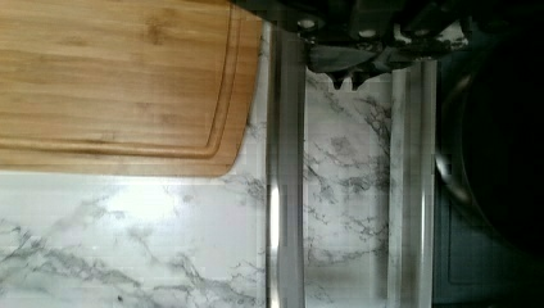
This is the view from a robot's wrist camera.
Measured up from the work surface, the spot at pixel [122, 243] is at 0.0cm.
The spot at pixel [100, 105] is 2.0cm above the work surface.
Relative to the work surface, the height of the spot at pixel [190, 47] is 1.9cm.
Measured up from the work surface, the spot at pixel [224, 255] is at 0.0cm.
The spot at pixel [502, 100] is 9.0cm above the work surface.
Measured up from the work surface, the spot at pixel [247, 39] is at 1.8cm.
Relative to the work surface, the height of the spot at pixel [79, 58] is 2.0cm.
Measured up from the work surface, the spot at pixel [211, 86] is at 1.9cm.
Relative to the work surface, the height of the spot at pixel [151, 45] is 2.0cm.
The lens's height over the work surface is 32.4cm.
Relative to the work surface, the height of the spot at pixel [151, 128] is 2.0cm.
